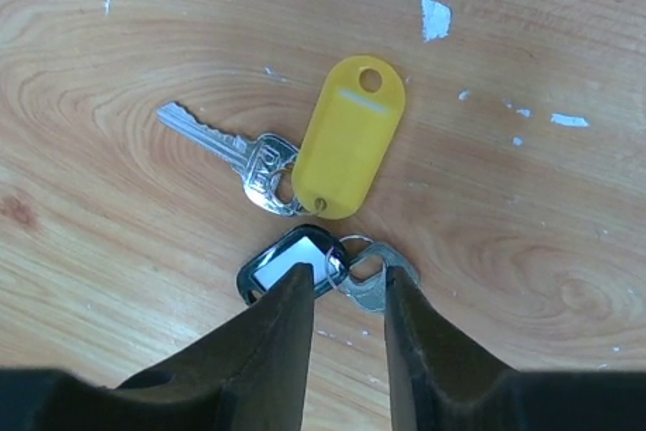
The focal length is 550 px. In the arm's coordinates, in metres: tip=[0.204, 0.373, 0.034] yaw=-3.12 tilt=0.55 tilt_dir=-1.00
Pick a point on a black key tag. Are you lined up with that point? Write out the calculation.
Black key tag: pixel (311, 245)
Spot straight below the gripper: (368, 250)
Offset right in the image ≈ -0.016 m
Offset up in the image ≈ 0.001 m
Image right, in the arm's axes = (cos(yaw), sin(yaw)) = (cos(-3.12), sin(-3.12)) = (-1.000, -0.022)
Image up, in the arm's axes = (-sin(yaw), cos(yaw)) = (0.022, -1.000)
Move = offset right * image right + offset up * image up = -0.016 * (-1.000, -0.022) + 0.001 * (0.022, -1.000) = (0.016, -0.001) m
New position = tip + move = (0.204, 0.373) + (0.016, -0.001) = (0.220, 0.372) m
Distance to move = sqrt(0.016^2 + (-0.001)^2) = 0.016 m
Lined up (within 0.02 m)? 0.016 < 0.02, so yes
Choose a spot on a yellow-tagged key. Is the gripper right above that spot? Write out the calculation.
Yellow-tagged key: pixel (358, 111)
Spot straight below the gripper: (368, 250)
Offset right in the image ≈ -0.001 m
Offset up in the image ≈ 0.043 m
Image right, in the arm's axes = (cos(yaw), sin(yaw)) = (cos(-3.12), sin(-3.12)) = (-1.000, -0.022)
Image up, in the arm's axes = (-sin(yaw), cos(yaw)) = (0.022, -1.000)
Move = offset right * image right + offset up * image up = -0.001 * (-1.000, -0.022) + 0.043 * (0.022, -1.000) = (0.002, -0.043) m
New position = tip + move = (0.204, 0.373) + (0.002, -0.043) = (0.206, 0.330) m
Distance to move = sqrt(0.002^2 + (-0.043)^2) = 0.043 m
Lined up (within 0.02 m)? 0.043 >= 0.02, so no
